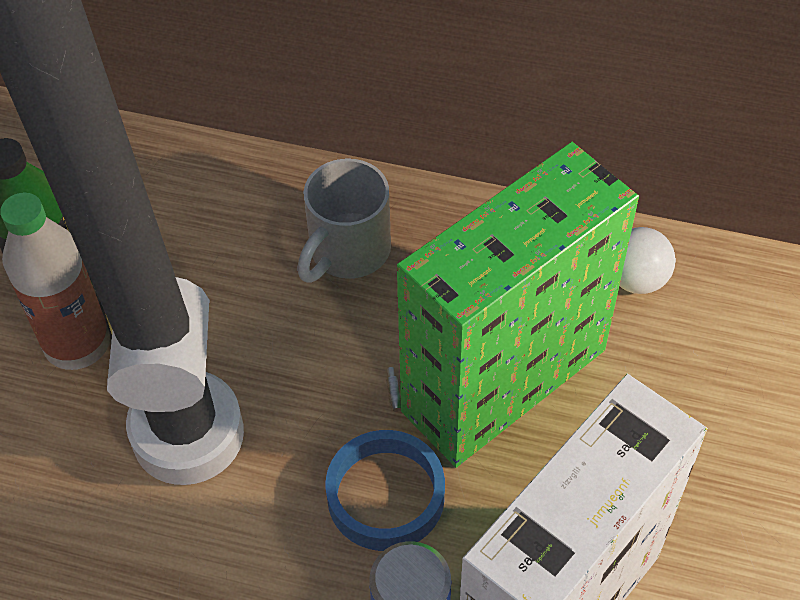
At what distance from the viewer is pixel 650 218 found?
45.76 inches

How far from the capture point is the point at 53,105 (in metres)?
0.684

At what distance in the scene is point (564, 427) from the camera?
3.431 feet

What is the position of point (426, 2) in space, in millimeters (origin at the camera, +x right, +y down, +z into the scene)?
(47, -533, 2322)

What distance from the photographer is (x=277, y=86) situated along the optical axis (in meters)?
2.214

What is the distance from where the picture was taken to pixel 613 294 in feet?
3.312

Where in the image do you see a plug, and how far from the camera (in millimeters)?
(393,390), 1056 millimeters

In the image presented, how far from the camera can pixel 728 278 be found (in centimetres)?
112.5

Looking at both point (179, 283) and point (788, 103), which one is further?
point (788, 103)

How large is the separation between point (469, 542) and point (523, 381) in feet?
0.426

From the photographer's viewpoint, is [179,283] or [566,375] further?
[566,375]

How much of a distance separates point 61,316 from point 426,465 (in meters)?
0.309

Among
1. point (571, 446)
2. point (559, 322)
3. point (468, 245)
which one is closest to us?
point (571, 446)

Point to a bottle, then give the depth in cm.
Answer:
(52, 285), 98.5 cm

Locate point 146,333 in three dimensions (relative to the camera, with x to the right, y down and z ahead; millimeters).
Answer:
(-170, 22, 871)

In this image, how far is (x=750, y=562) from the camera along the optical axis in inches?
38.54

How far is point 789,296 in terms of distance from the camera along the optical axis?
3.652 feet

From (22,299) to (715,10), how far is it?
1.632 metres

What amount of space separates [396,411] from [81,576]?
27.6 cm
